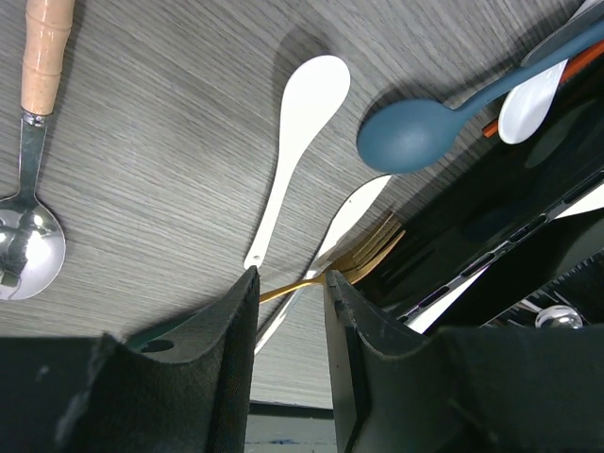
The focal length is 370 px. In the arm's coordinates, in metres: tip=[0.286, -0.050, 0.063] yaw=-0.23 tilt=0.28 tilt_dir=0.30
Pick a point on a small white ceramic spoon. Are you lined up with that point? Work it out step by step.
Small white ceramic spoon: at (527, 104)
Spot straight below the gripper: (271, 202)
Offset right in the image ≈ 0.118 m
Offset up in the image ≈ 0.043 m
Image right, in the arm's axes = (cos(yaw), sin(yaw)) = (cos(-0.23), sin(-0.23)) = (0.974, -0.228)
Image up, in the arm's axes = (-sin(yaw), cos(yaw)) = (0.228, 0.974)
Move = offset right * image right + offset up * image up = 0.118 * (0.974, -0.228) + 0.043 * (0.228, 0.974) = (0.125, 0.015) m
Goal = tip + move = (0.286, -0.050) + (0.125, 0.015) = (0.411, -0.035) m
Distance to move = sqrt(0.125^2 + 0.015^2) = 0.126 m
Lined up (within 0.02 m)? 0.126 >= 0.02, so no
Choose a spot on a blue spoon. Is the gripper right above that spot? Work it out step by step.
Blue spoon: at (411, 132)
Spot straight below the gripper: (271, 202)
Offset right in the image ≈ 0.061 m
Offset up in the image ≈ 0.037 m
Image right, in the arm's axes = (cos(yaw), sin(yaw)) = (cos(-0.23), sin(-0.23)) = (0.974, -0.228)
Image up, in the arm's axes = (-sin(yaw), cos(yaw)) = (0.228, 0.974)
Move = offset right * image right + offset up * image up = 0.061 * (0.974, -0.228) + 0.037 * (0.228, 0.974) = (0.068, 0.022) m
Goal = tip + move = (0.286, -0.050) + (0.068, 0.022) = (0.354, -0.028) m
Distance to move = sqrt(0.068^2 + 0.022^2) = 0.071 m
Lined up (within 0.02 m)? 0.071 >= 0.02, so no
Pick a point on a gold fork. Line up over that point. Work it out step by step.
Gold fork: at (361, 260)
Spot straight below the gripper: (271, 202)
Offset right in the image ≈ 0.050 m
Offset up in the image ≈ -0.046 m
Image right, in the arm's axes = (cos(yaw), sin(yaw)) = (cos(-0.23), sin(-0.23)) = (0.974, -0.228)
Image up, in the arm's axes = (-sin(yaw), cos(yaw)) = (0.228, 0.974)
Move = offset right * image right + offset up * image up = 0.050 * (0.974, -0.228) + (-0.046) * (0.228, 0.974) = (0.038, -0.056) m
Goal = tip + move = (0.286, -0.050) + (0.038, -0.056) = (0.324, -0.106) m
Distance to move = sqrt(0.038^2 + (-0.056)^2) = 0.068 m
Lined up before the move (within 0.02 m)? 0.068 >= 0.02, so no
